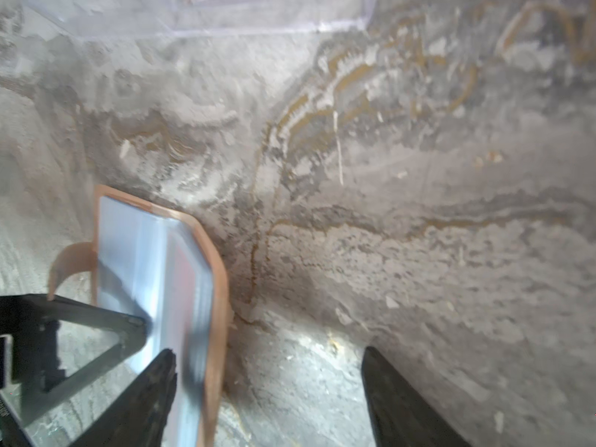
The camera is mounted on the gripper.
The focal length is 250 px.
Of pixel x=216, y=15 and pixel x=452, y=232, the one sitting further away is pixel x=216, y=15.
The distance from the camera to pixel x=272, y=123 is 0.108 m.
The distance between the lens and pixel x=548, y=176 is 0.080 m.
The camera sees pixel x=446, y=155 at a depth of 0.088 m.
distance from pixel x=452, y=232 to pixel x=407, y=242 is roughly 0.014 m
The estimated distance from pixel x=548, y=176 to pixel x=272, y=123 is 0.091 m.
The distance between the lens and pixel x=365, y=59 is 0.093 m.
